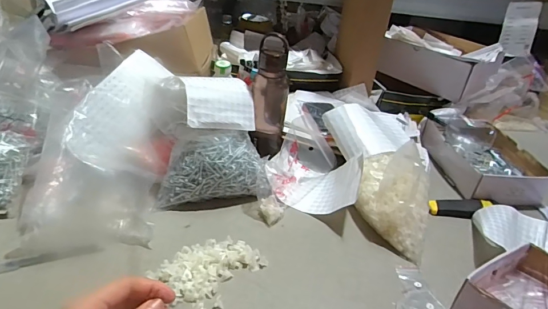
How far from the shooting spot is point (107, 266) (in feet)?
1.635

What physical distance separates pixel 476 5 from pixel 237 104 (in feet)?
2.554

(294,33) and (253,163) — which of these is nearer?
(253,163)

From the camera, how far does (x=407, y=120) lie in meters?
0.868

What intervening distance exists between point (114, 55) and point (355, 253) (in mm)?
584

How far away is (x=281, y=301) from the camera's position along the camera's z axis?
1.561 ft

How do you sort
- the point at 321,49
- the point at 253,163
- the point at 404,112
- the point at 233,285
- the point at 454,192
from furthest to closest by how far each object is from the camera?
1. the point at 321,49
2. the point at 404,112
3. the point at 454,192
4. the point at 253,163
5. the point at 233,285

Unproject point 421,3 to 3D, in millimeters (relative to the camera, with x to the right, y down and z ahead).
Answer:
(396, -405, 964)

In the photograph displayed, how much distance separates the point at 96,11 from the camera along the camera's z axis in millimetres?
723

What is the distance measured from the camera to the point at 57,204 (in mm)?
554

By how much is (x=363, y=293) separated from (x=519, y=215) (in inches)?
13.25

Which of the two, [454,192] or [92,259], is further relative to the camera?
[454,192]

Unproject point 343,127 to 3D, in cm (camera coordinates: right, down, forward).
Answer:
(13.2, -5.1, 69.4)

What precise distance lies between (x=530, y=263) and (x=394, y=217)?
19.8 centimetres

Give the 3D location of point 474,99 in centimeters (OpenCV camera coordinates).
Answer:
(47.9, -13.1, 86.2)

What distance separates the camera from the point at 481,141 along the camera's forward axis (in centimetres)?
79.9

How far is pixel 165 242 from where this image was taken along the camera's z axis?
0.537m

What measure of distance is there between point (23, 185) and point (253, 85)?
1.302 ft

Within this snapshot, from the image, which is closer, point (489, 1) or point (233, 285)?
point (233, 285)

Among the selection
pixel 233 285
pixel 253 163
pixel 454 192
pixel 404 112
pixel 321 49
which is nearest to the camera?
pixel 233 285

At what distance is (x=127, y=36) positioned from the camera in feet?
2.427

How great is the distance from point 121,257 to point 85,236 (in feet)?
0.210

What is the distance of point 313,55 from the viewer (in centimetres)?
99.3
